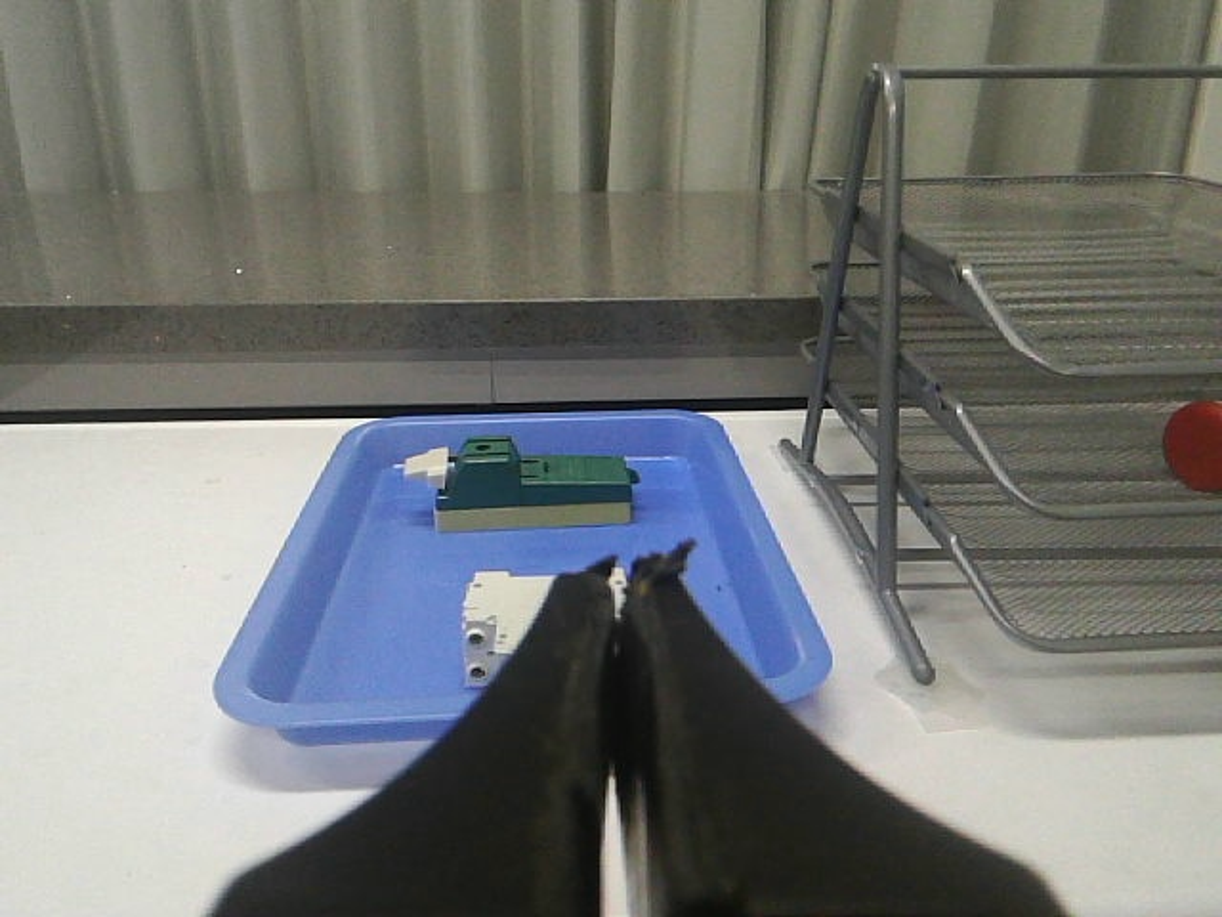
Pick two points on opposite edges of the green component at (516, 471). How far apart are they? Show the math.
Real span ≈ 11.2 cm
Edge pixels: (448, 475), (627, 466)
Span in the image = √((627 - 448)² + (475 - 466)²) = 179 px
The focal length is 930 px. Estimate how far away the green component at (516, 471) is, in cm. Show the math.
Distance = focal length × real span / span in the image = 930 × 11.2 / 179 = 58.2 cm
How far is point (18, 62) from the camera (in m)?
1.19
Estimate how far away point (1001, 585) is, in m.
0.50
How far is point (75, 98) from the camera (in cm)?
124.9
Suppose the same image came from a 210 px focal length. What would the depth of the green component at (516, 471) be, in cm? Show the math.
Distance = focal length × real span / span in the image = 210 × 11.2 / 179 = 13.1 cm
